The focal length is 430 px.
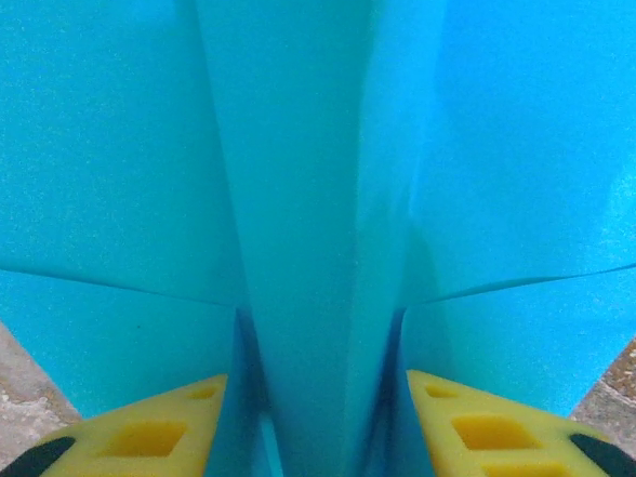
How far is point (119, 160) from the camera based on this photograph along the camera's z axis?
79 mm

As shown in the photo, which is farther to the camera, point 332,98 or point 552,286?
point 552,286

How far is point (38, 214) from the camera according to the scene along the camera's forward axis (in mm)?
80

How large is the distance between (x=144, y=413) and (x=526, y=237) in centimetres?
7.8

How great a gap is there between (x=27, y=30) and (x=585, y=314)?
118mm

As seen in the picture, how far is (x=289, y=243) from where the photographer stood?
7.1 centimetres

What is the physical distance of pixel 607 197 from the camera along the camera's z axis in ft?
0.271

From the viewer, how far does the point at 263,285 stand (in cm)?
7.4

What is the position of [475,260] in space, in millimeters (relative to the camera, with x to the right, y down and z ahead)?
(31, 4, 85)

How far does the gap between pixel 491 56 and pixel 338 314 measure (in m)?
0.054

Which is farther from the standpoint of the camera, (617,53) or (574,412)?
(574,412)

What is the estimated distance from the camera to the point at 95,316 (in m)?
0.082

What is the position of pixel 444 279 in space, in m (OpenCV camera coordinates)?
(0.025, 0.008, 0.085)

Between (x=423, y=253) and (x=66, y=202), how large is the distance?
7.0 centimetres

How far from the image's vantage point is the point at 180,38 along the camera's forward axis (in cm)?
7.5

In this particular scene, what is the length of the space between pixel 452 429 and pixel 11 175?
9.0 centimetres

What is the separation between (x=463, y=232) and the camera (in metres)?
0.083

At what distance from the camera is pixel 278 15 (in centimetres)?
6.2

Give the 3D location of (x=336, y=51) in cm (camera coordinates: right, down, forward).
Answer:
(0.3, -2.8, 6.3)
